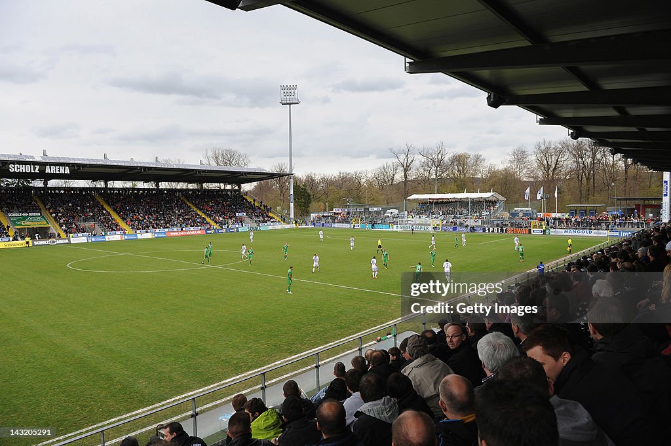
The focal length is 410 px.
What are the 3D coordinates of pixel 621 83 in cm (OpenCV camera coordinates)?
(688, -336, 981)

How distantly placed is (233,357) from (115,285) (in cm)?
1370

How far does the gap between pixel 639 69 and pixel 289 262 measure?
24.4 meters

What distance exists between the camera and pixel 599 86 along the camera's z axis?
10.2 m

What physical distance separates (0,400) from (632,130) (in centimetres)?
2108

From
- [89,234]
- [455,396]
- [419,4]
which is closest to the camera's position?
[455,396]

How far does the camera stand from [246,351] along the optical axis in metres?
12.0

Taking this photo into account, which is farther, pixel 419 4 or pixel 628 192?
pixel 628 192

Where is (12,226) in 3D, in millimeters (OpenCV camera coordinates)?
(-36932, 449, 46594)

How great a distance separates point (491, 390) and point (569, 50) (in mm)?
7200

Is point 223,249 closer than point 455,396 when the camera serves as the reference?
No

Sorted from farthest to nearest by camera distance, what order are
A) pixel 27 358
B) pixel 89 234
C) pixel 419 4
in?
1. pixel 89 234
2. pixel 27 358
3. pixel 419 4

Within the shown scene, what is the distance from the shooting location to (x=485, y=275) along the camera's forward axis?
22.3m

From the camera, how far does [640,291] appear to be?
22.9 feet

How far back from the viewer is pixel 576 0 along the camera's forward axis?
5766 mm

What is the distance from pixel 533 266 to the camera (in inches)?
1051

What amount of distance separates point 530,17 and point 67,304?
65.8 ft

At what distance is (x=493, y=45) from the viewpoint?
7.66m

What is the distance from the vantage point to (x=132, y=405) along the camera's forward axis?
29.3 feet

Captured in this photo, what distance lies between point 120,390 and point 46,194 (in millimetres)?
56843

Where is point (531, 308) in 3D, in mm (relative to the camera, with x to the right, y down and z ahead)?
(3184, 1397, 6641)

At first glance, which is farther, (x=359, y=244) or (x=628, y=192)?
(x=628, y=192)

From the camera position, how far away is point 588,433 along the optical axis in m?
2.15
